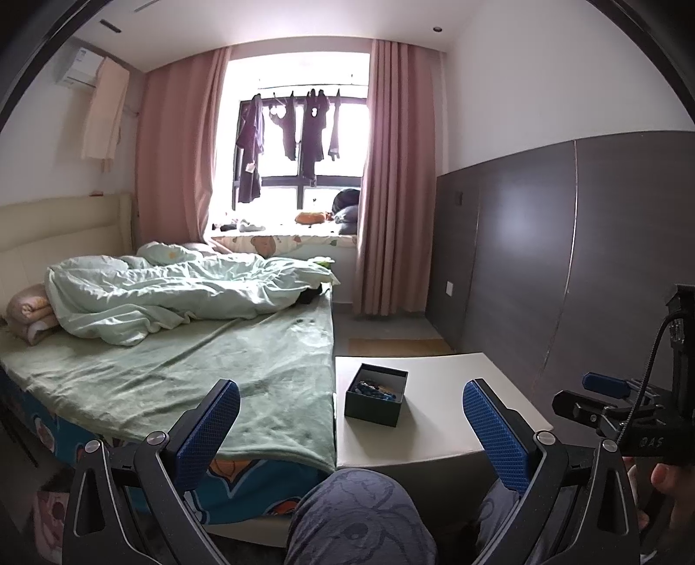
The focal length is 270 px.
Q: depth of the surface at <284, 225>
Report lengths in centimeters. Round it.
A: It's roughly 245 cm from the lens.
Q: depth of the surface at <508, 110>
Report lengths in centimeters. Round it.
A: It's roughly 90 cm from the lens.
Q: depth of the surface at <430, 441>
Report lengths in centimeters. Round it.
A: It's roughly 41 cm from the lens.
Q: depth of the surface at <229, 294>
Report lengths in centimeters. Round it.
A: It's roughly 90 cm from the lens.
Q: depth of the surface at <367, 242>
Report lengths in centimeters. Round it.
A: It's roughly 194 cm from the lens.
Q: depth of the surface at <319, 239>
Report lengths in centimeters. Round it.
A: It's roughly 203 cm from the lens.
